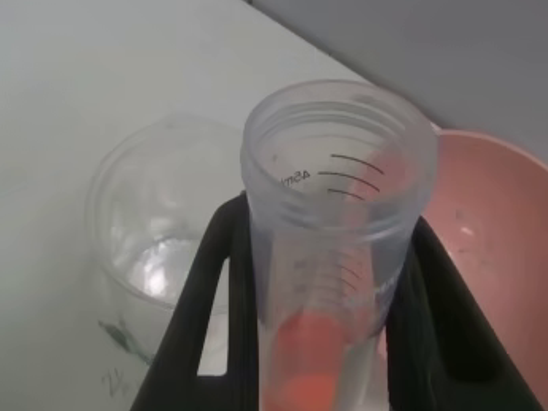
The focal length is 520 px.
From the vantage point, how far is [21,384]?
24.4cm

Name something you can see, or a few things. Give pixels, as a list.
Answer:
- container (138, 226)
- tube (329, 186)

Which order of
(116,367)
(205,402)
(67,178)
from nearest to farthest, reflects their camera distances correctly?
1. (205,402)
2. (116,367)
3. (67,178)

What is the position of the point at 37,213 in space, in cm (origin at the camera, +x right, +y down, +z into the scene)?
(-13.1, 0.5, 28.6)

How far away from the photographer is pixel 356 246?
0.294 feet

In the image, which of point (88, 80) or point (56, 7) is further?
point (56, 7)

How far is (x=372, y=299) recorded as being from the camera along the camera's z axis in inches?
3.81

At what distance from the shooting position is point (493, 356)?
76 millimetres

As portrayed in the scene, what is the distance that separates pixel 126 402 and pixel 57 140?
15.9cm

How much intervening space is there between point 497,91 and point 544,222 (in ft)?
0.313

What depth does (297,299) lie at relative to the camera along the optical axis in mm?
98

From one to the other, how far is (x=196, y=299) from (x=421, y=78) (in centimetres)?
31.2

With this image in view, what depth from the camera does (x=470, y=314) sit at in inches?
3.29

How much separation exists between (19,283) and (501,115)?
312 mm

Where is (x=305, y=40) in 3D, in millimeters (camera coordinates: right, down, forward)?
(24, -122, 393)

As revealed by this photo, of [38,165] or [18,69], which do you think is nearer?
[38,165]

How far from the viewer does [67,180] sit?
299 millimetres

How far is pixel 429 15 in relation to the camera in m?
0.325
